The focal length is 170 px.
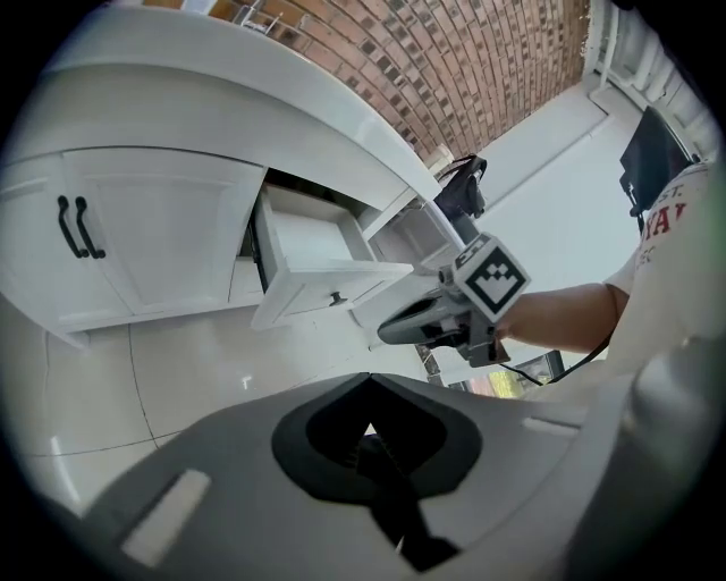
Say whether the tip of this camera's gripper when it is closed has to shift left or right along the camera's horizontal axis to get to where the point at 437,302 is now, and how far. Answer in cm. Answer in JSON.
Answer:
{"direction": "right", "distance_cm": 8.5}

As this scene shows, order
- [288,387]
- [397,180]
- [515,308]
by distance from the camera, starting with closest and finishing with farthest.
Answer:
[515,308], [397,180], [288,387]

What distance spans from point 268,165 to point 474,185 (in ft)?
3.081

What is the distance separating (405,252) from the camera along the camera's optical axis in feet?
3.547

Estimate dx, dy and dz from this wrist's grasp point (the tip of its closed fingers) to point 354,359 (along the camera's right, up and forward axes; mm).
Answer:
(-69, -359, 851)

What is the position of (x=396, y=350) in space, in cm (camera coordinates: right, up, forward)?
(24.2, -47.0, 126.2)

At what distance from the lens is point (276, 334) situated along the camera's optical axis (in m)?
0.720

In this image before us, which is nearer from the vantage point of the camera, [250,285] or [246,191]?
[246,191]

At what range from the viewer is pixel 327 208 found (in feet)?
1.440

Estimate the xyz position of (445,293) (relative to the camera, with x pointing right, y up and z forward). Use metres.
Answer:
(0.103, -0.005, 0.208)

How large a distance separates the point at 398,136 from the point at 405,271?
26.8 cm

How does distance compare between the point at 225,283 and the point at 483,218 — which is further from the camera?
the point at 483,218

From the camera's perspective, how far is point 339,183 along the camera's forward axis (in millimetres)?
302

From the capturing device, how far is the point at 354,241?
47.2 cm

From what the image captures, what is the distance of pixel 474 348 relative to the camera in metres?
0.190

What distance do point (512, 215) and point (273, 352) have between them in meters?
1.689

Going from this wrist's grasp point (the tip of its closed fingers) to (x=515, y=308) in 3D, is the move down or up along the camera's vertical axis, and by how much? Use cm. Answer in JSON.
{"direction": "up", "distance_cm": 2.9}

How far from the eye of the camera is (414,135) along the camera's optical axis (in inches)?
29.63

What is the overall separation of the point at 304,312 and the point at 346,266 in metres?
0.155

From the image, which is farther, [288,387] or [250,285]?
[288,387]

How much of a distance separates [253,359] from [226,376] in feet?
0.420

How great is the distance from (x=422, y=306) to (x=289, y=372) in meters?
0.697

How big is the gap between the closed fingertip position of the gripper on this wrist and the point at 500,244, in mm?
166

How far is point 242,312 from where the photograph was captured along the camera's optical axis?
64.8cm

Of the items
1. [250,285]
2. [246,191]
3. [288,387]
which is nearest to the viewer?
[246,191]

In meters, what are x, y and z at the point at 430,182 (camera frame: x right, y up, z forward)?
(0.156, 0.255, 0.354)

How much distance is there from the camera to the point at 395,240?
1.086 metres
